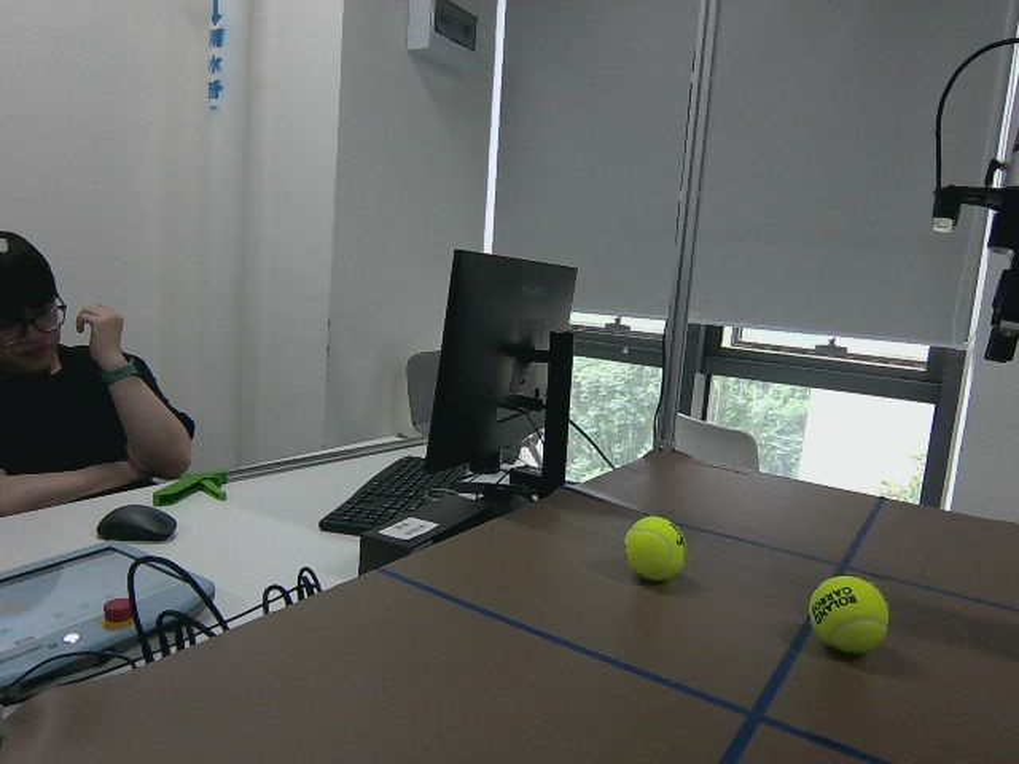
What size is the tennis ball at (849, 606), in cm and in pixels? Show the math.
Real span ≈ 6.6 cm
Opposite edges: (849, 576), (849, 651)
Span in pixels = 651 - 576 = 75 px
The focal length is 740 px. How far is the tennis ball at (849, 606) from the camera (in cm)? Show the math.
Depth = focal length * real span / span in pixels = 740 * 6.6 / 75 = 65.1 cm
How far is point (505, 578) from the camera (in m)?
0.786
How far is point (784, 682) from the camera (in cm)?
62.2
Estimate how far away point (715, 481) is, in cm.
125.0
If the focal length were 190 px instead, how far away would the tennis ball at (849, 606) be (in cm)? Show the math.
Depth = focal length * real span / span in pixels = 190 * 6.6 / 75 = 16.7 cm
